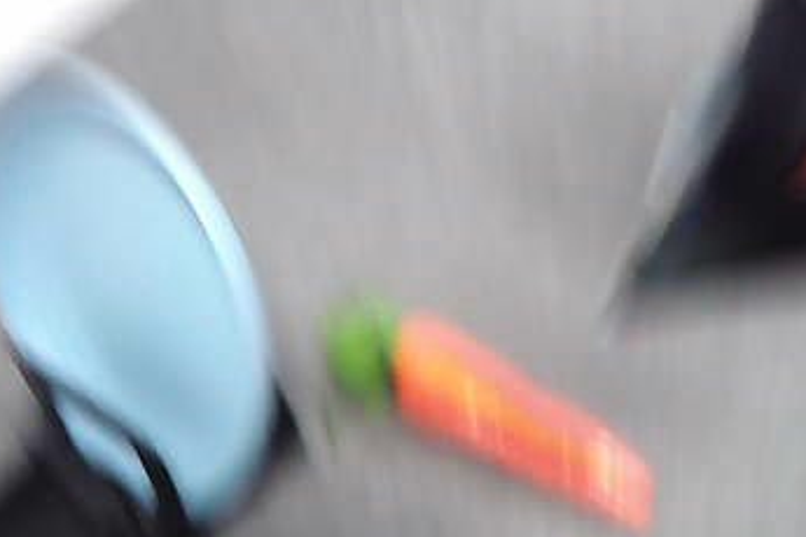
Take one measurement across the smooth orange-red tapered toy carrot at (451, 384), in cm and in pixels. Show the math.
Real size ~ 18.1 cm
Edge pixels: (330, 321), (651, 488)
Apparent size = sqrt((651 - 330)**2 + (488 - 321)**2) = 362 px
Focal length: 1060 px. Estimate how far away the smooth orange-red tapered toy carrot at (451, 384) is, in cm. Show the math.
Depth = focal length * real size / apparent size = 1060 * 18.1 / 362 = 53.0 cm
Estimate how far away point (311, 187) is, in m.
0.649
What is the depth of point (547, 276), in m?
0.574
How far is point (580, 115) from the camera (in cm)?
63.8
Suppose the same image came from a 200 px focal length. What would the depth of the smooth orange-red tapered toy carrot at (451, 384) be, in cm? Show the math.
Depth = focal length * real size / apparent size = 200 * 18.1 / 362 = 10.0 cm
